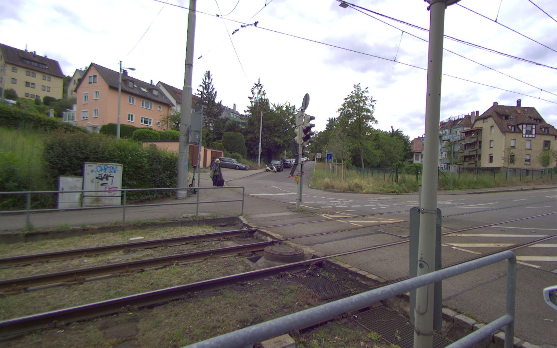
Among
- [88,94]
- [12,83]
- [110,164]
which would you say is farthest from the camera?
[12,83]

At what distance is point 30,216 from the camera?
7.55 metres

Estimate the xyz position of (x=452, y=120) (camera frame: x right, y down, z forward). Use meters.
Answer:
(47.91, -15.01, 79.81)

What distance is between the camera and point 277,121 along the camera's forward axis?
5084 cm

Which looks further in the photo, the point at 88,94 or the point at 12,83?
the point at 12,83

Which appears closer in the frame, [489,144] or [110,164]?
[110,164]

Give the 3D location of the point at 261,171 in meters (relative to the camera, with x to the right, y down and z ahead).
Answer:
(-2.35, -0.59, 35.36)

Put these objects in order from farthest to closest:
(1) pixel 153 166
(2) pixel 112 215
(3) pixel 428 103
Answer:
(1) pixel 153 166
(2) pixel 112 215
(3) pixel 428 103

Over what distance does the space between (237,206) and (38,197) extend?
6277 millimetres

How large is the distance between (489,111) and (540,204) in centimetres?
6522

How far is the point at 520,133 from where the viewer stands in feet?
199

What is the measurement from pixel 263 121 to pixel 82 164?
41405 mm

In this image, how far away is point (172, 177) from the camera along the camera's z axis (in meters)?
12.6

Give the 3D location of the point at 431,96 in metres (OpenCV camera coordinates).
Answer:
(1.22, -0.62, 2.31)

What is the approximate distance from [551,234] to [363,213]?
456cm

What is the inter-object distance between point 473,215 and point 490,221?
1.20 meters

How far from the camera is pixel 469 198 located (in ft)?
46.3

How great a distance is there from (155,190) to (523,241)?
11.6 m

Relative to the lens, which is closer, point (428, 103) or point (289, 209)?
point (428, 103)

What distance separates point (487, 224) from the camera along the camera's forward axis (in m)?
7.63

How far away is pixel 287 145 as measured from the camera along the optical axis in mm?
54910

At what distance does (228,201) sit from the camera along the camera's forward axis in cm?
1112

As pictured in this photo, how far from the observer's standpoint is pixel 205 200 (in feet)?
35.7
